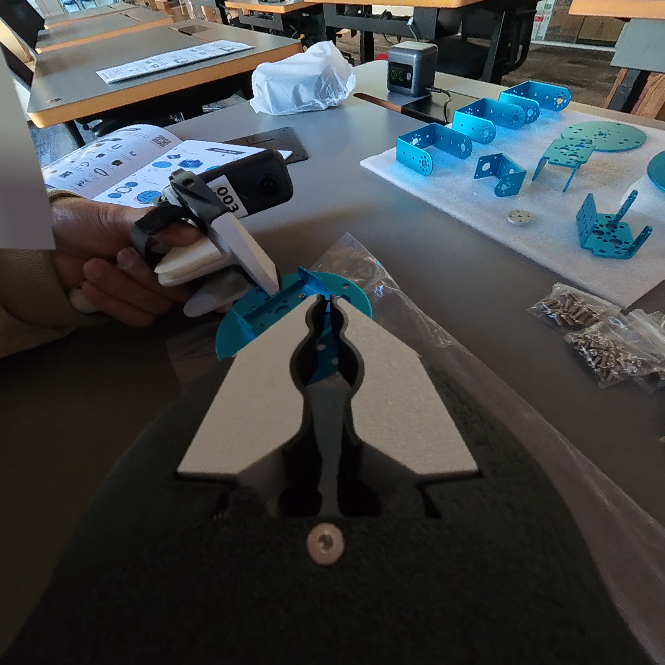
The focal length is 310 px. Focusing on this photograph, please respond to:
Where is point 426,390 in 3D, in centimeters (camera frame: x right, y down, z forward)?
(2.6, 1.6, 8.4)

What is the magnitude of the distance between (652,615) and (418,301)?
191 millimetres

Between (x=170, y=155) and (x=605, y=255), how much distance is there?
1.800ft

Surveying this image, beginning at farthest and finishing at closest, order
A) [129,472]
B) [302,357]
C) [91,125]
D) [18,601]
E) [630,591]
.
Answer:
[91,125] → [18,601] → [630,591] → [302,357] → [129,472]

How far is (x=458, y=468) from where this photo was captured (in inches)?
2.55

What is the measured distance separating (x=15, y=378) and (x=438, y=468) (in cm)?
31.8

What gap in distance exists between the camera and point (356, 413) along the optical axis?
7.7cm

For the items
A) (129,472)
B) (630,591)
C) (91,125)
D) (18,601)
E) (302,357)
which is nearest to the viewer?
(129,472)

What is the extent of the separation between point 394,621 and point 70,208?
0.267 metres

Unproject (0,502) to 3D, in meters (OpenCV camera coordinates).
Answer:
(-0.194, 0.100, 0.181)

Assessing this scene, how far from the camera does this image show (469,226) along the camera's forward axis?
11.39 inches

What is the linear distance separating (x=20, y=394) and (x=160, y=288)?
136 mm

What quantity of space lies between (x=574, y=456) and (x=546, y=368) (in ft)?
0.178

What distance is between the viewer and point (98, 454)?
193 mm

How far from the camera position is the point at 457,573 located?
46 millimetres

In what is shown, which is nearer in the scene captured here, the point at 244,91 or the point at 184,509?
the point at 184,509

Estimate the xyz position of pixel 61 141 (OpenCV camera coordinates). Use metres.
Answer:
(-2.498, -1.767, 2.845)

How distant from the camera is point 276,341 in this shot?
0.102 meters

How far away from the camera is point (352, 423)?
0.075 m

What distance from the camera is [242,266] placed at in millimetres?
186

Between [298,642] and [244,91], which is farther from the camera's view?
[244,91]

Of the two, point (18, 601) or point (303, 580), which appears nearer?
point (303, 580)

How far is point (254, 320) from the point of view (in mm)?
160
